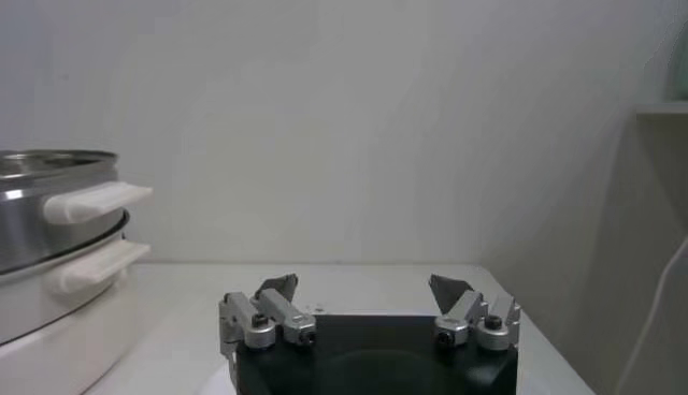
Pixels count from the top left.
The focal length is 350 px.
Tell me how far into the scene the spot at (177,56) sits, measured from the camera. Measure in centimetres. 56.5 cm
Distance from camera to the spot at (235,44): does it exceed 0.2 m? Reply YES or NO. YES
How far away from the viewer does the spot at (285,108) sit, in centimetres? 57.6 cm
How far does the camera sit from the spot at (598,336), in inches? 26.5 in
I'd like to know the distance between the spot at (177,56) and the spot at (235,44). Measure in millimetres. 98 mm
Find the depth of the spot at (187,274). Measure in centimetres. 59.7 cm
